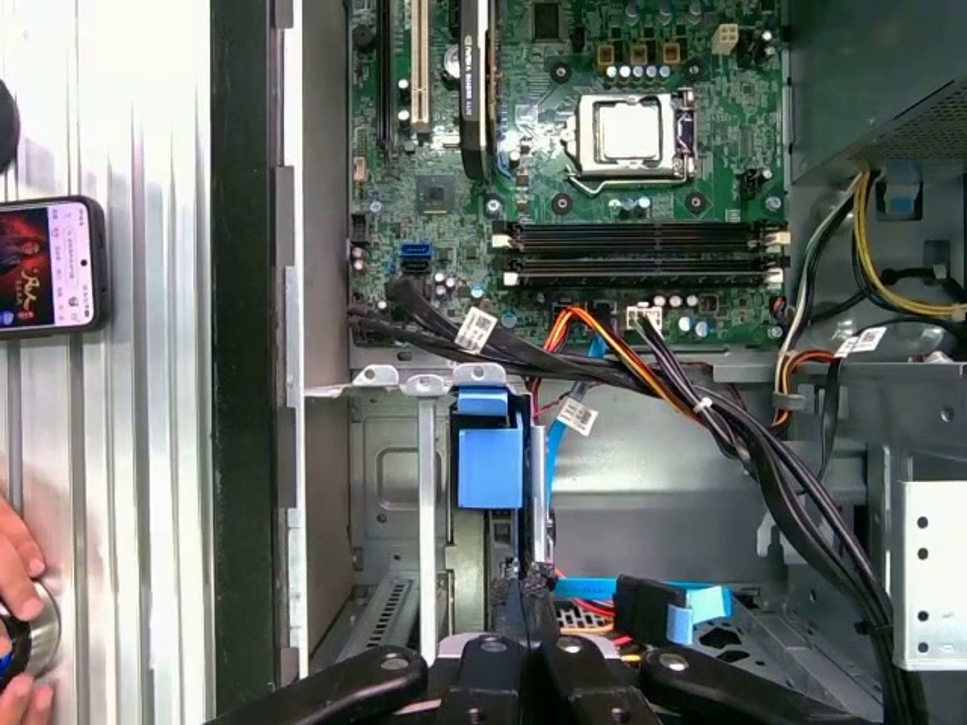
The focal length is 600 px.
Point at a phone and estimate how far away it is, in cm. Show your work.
Pixel: (53, 265)
Edges: (48, 199), (55, 331)
Size in pixels = √((55 - 48)² + (331 - 199)²) = 132 px
True size ≈ 7.7 cm
Distance from the camera = focal length × true size / size in pixels = 600 × 7.7 / 132 = 35.0 cm
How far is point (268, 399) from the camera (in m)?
0.18
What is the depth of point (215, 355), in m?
0.18
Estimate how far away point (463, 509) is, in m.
0.20
